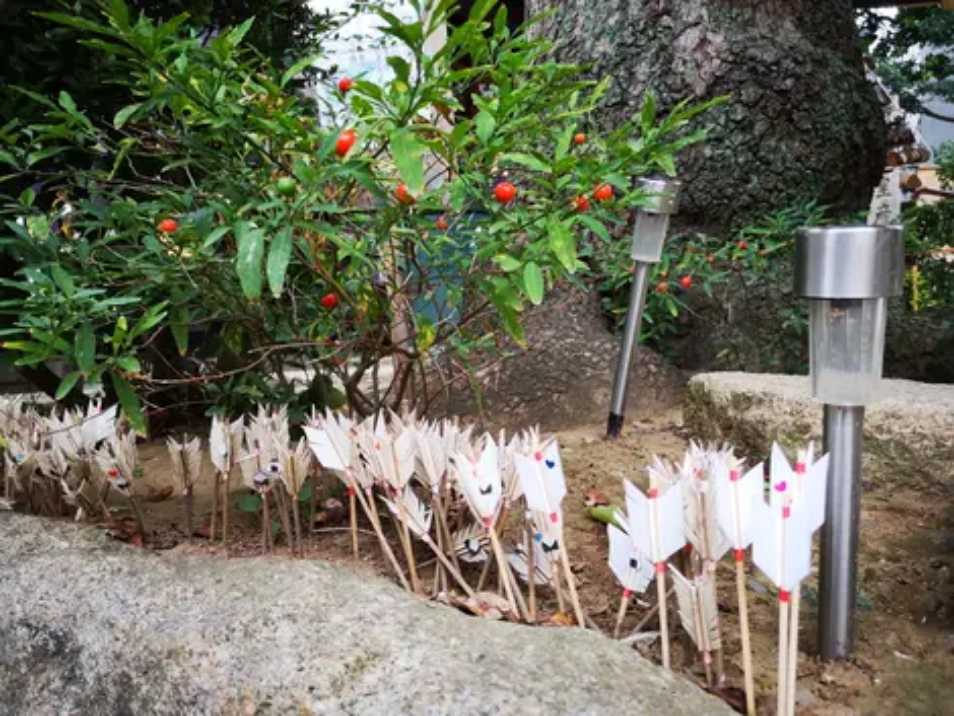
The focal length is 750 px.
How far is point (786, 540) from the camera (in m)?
0.347
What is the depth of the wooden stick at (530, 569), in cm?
44.6
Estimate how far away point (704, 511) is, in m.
0.380
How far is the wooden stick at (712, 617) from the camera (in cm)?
38.8
